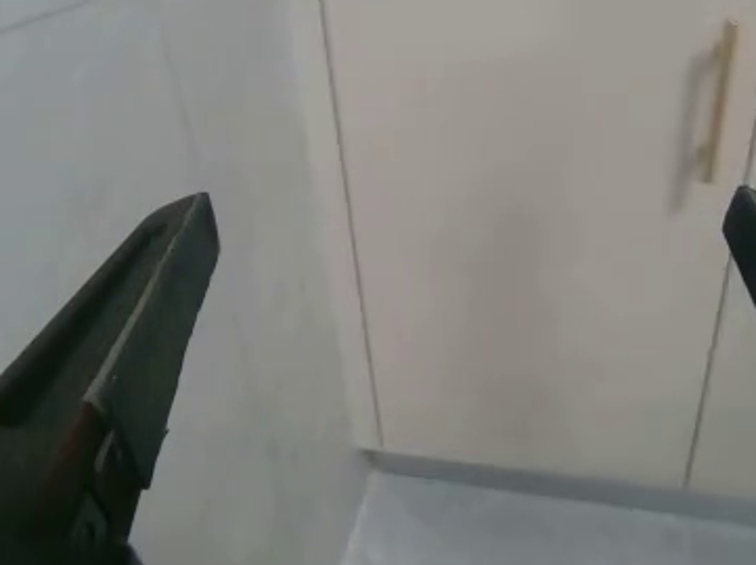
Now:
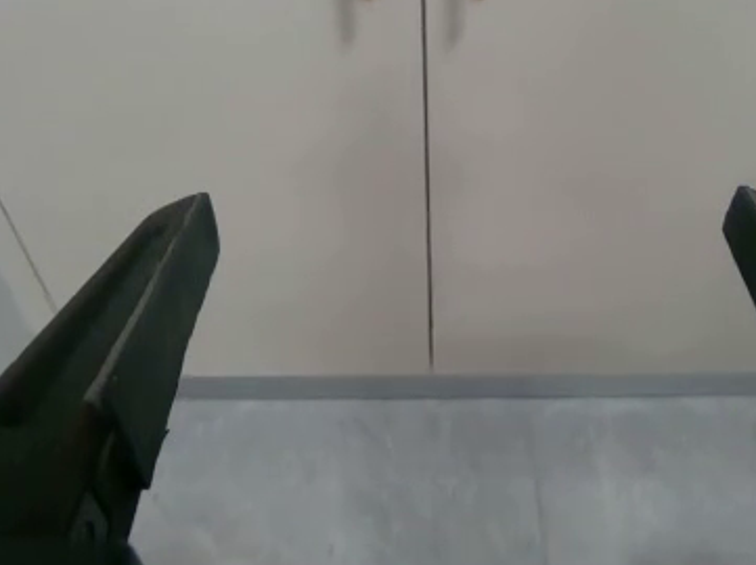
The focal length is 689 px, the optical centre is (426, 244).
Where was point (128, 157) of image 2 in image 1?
[474, 281]
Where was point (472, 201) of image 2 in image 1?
[752, 341]
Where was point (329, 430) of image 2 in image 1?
[574, 525]
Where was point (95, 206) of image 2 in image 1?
[435, 314]
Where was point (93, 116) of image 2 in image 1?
[457, 248]
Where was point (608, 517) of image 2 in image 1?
out of view
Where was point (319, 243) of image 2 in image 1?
[610, 362]
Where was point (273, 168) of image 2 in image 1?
[588, 299]
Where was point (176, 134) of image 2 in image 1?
[518, 267]
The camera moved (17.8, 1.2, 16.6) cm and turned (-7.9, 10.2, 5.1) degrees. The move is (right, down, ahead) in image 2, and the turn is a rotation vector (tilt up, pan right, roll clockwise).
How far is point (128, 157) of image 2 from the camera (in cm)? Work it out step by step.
Match in image 1: (474, 281)
Lens distortion: small
Corrected for the turn = (474, 281) rotated by (7.9, -10.2, -5.1) degrees = (350, 187)
Shift in x = 350 - 128 = 222 px
Pixels from centre = 350 - 426 = -76 px
Depth = (focal length × move right - pixels from centre × move ahead) / shift = (689 × 17.8 - (-76) × 16.6) / 222 = (12264.2 - (-1261.6)) / 222 = 13525.8 / 222 = 60.9 cm
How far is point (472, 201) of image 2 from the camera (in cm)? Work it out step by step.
Match in image 1: (752, 341)
Lens distortion: small
Corrected for the turn = (752, 341) rotated by (7.9, -10.2, -5.1) degrees = (613, 220)
Shift in x = 613 - 472 = 141 px
Pixels from centre = 613 - 426 = 187 px
Depth = (focal length × move right - pixels from centre × move ahead) / shift = (689 × 17.8 - 187 × 16.6) / 141 = (12264.2 - 3104.2) / 141 = 9160 / 141 = 65.0 cm
